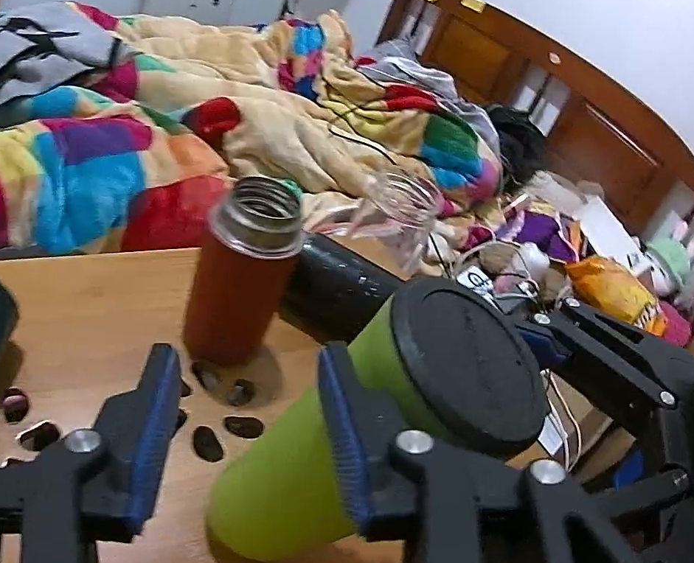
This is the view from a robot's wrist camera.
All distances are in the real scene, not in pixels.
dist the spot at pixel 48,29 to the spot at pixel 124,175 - 45 centimeters
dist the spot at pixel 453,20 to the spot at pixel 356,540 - 161 centimeters
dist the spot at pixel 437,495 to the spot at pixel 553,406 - 78 centimeters
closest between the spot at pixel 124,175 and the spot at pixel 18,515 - the spot at pixel 18,515
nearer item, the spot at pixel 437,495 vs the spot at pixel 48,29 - the spot at pixel 437,495
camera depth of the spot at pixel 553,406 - 73 centimeters
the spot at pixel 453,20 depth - 139 centimeters
